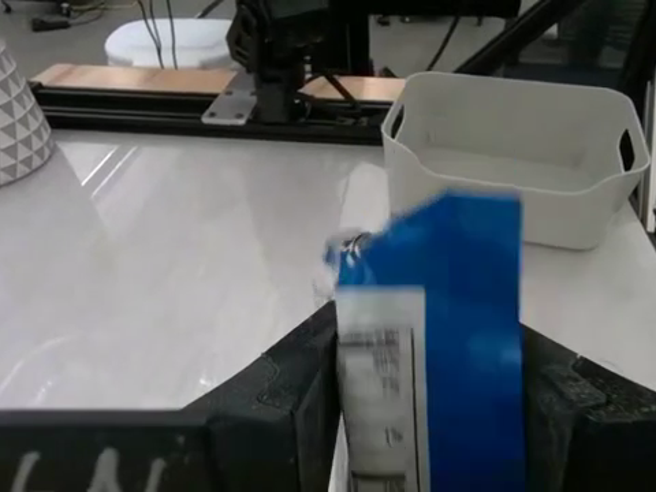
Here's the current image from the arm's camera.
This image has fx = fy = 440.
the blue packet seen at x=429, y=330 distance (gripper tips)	3.3 cm
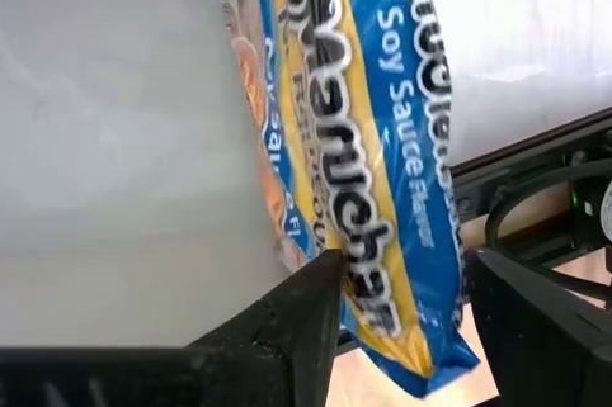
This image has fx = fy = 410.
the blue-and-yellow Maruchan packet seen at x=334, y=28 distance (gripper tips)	6.0 cm
